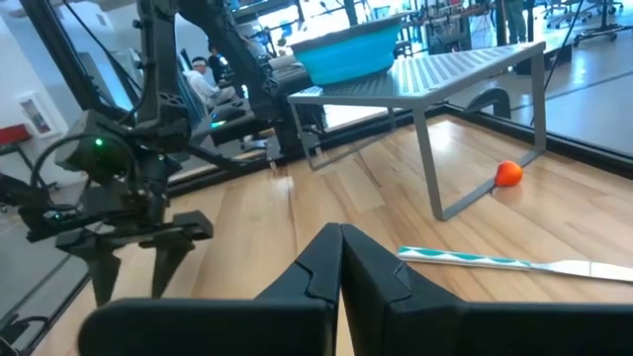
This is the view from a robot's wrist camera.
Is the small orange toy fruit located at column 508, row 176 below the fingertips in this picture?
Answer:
no
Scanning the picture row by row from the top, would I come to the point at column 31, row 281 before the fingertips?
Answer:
no
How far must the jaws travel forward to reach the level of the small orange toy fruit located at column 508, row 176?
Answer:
approximately 11.2 inches
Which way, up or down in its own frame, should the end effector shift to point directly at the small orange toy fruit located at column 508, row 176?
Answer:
down
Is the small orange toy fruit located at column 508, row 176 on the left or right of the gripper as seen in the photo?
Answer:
right
